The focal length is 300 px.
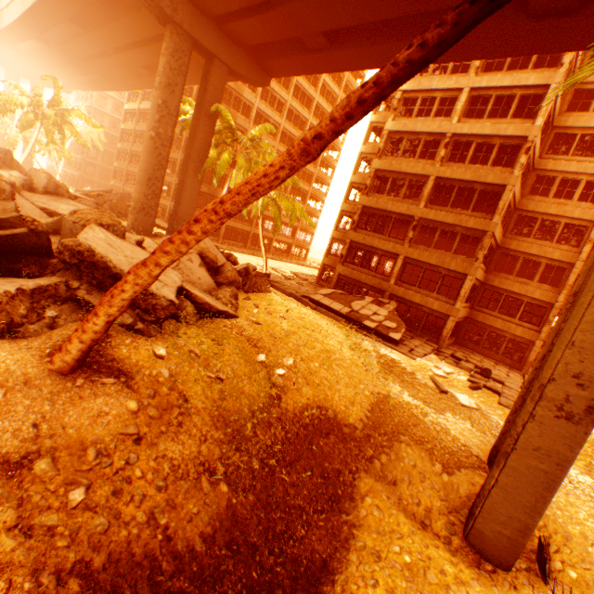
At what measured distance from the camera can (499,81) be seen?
19.3 metres

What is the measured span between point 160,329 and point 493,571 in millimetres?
10506

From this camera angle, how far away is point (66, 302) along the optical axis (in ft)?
22.4

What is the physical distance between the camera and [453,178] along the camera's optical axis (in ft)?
68.2

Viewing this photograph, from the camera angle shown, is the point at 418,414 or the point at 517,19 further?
the point at 517,19

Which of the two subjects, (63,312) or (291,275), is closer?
(63,312)

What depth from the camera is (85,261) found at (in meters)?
7.16

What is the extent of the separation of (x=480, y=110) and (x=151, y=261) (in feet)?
92.6

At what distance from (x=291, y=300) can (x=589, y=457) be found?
17.2 metres

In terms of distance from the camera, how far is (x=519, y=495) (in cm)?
734

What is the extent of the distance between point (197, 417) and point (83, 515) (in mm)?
2524

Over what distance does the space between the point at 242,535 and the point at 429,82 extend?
92.9 feet

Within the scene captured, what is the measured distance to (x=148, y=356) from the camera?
667 cm

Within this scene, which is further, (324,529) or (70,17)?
(70,17)

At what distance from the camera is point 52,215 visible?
1730 cm

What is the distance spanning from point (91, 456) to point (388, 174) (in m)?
25.1

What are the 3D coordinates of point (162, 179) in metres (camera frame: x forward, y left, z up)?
(20.84, 9.41, 8.24)

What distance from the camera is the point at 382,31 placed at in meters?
16.3

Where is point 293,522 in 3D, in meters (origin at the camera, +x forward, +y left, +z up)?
(6.95, 0.08, -5.29)

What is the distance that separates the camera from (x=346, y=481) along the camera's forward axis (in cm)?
855

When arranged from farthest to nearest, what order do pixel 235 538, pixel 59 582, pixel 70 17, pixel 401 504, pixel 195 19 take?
1. pixel 70 17
2. pixel 195 19
3. pixel 401 504
4. pixel 235 538
5. pixel 59 582

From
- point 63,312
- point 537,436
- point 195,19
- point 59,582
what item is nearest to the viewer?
point 59,582

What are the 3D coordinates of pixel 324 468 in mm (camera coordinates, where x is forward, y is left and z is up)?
(8406, -775, -4847)
